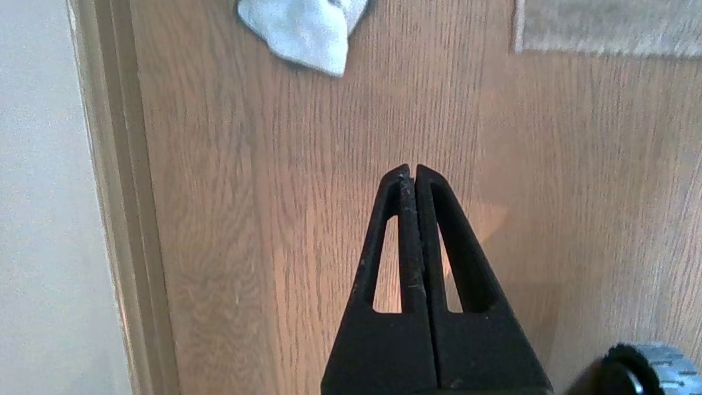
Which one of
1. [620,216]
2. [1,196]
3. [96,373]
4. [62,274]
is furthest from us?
[620,216]

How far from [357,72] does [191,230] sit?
27.1cm

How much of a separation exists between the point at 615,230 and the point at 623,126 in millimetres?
126

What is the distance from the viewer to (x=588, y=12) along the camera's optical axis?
429 millimetres

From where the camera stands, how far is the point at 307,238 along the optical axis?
1.729 ft

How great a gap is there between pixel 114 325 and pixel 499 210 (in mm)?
449

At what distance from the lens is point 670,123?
46.6 cm

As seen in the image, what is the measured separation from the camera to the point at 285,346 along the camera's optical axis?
0.572m

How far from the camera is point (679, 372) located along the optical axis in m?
0.448

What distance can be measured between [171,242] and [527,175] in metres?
0.432

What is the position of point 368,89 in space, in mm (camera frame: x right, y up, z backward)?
(20, 117, -473)

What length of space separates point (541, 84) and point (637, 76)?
105 millimetres

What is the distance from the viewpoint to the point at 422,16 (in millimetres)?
448

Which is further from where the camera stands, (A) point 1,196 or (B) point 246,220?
(B) point 246,220

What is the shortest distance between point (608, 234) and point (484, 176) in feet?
0.569

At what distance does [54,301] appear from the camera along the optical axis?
38.9 cm

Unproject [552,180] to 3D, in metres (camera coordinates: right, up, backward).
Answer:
(0.236, 0.020, -0.492)

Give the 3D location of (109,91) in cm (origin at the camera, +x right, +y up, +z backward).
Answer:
(-23.3, 10.2, -43.0)

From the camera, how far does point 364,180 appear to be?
19.80 inches

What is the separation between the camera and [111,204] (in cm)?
44.9

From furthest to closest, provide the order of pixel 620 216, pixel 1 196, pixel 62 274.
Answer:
pixel 620 216
pixel 62 274
pixel 1 196

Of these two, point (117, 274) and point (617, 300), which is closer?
point (117, 274)

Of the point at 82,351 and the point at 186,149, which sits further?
the point at 186,149
